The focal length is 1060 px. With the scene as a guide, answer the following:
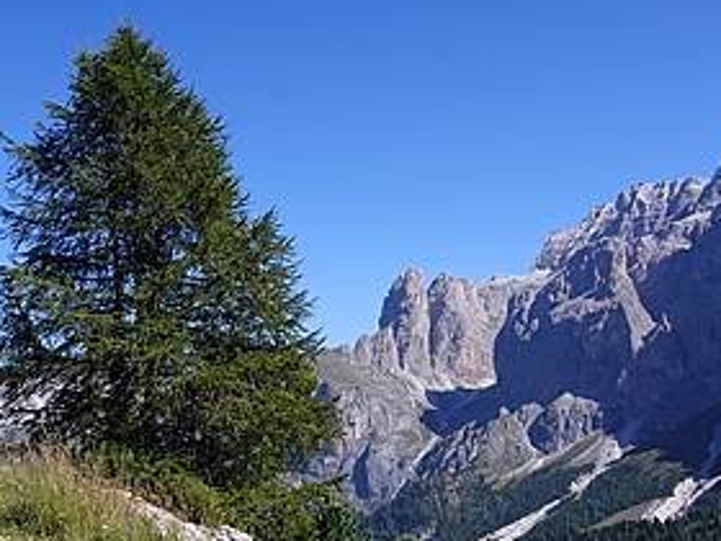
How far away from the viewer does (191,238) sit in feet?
80.7

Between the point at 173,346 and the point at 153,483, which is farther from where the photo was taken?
the point at 173,346

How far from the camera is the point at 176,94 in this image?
2577cm

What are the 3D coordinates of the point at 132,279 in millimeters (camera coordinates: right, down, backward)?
(-5271, 217, -24405)

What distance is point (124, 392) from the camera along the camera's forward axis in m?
23.1

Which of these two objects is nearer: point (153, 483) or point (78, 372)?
point (153, 483)

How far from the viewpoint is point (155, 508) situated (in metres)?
16.7

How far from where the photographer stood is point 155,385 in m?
22.7

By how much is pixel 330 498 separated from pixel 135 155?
9.06 metres

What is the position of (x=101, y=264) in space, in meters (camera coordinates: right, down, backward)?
(-6.01, -0.14, -24.52)

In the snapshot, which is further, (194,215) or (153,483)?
(194,215)

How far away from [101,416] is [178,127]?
6.93 metres

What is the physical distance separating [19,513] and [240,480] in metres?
9.06

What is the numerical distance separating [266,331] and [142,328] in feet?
10.4

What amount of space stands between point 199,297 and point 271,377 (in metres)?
2.41

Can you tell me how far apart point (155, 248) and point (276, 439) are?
5235 mm

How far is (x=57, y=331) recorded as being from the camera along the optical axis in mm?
22927

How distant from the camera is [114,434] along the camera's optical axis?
22.9m

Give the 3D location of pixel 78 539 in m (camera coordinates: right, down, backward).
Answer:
(-3.69, 3.52, -13.77)

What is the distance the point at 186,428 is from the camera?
23.6 m

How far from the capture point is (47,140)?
25242mm
